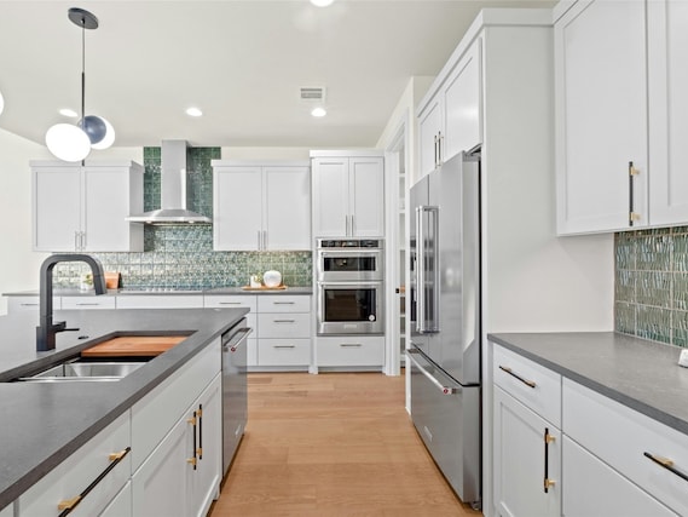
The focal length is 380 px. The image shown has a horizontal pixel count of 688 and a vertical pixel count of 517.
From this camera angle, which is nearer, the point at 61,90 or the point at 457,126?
the point at 457,126

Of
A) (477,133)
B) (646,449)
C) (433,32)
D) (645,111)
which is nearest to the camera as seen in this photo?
(646,449)

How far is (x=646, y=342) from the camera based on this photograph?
1.72 m

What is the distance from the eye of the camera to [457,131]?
6.99 feet

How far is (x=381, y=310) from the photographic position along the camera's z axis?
13.8 feet

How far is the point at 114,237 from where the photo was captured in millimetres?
4292

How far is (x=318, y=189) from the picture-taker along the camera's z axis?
13.9 ft

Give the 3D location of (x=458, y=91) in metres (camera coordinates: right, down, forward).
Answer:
(0.63, -0.92, 2.11)

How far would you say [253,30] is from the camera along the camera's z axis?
7.85ft

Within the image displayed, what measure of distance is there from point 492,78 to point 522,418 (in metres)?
1.52

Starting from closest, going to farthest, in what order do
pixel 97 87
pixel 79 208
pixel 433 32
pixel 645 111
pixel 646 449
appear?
pixel 646 449 < pixel 645 111 < pixel 433 32 < pixel 97 87 < pixel 79 208

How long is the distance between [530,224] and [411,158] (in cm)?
142

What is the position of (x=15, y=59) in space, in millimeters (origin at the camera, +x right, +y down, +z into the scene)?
(-2396, -1444, 2660)

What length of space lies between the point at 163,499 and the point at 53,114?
13.1ft

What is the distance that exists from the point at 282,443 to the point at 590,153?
245cm

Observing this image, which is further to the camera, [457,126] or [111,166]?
[111,166]

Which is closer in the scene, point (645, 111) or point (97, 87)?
point (645, 111)

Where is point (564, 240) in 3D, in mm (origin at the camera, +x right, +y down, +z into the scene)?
(1056, -87, 1876)

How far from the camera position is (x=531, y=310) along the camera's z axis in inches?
73.6

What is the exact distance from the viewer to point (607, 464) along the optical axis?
1138 millimetres

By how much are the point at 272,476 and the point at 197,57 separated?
2838 millimetres

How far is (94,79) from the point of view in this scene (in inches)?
117

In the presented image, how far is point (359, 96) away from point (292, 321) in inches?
95.4
